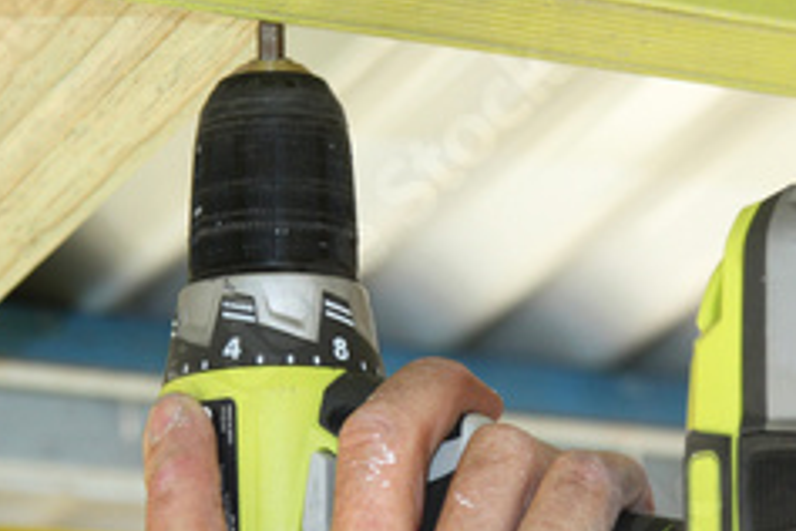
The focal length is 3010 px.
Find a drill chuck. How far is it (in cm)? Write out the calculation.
Location: (273, 179)
Edges: (270, 62), (273, 270)
Span in the image = sqrt((273 - 270)^2 + (270 - 62)^2) = 208 px
Real span: about 5.9 cm
Depth = focal length * real span / span in the image = 3010 * 5.9 / 208 = 85.4 cm
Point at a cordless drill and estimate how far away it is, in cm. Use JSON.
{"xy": [747, 448], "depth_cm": 70.9}
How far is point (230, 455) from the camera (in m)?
0.847
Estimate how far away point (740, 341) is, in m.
0.714
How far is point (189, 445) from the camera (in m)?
0.843
